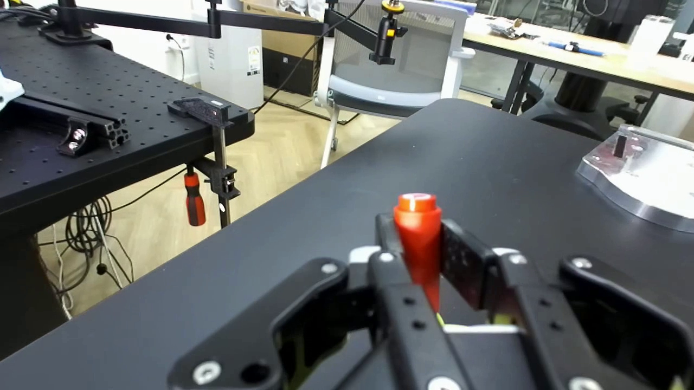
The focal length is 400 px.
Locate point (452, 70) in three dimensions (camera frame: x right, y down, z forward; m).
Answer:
(0.394, -0.481, 1.513)

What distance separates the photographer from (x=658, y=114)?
2.62 m

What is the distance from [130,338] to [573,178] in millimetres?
535

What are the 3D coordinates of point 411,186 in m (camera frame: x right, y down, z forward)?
(0.073, -0.012, 0.467)

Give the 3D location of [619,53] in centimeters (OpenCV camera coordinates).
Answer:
(112.8, -60.1, 166.4)

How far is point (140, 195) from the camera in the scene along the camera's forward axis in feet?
5.06

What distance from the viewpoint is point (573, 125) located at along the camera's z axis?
229.5 centimetres

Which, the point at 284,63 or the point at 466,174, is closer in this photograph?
the point at 466,174

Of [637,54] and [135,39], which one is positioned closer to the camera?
[637,54]

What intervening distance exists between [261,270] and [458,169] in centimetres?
29.9

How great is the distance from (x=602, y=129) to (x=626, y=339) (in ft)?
8.56

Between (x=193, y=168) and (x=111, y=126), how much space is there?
6.50 inches

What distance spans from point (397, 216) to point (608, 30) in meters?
2.52

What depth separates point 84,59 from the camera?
0.68m

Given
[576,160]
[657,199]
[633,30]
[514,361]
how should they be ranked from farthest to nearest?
[633,30] > [576,160] > [657,199] > [514,361]

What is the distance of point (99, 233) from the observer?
3.802ft

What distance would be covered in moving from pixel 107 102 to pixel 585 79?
8.417ft

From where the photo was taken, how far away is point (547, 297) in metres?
0.10

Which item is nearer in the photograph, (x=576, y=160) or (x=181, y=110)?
(x=181, y=110)

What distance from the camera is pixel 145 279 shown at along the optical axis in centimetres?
30.5

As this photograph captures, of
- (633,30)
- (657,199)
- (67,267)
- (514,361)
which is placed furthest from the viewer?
(633,30)

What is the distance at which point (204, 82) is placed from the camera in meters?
2.53

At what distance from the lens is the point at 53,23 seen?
2.568 ft
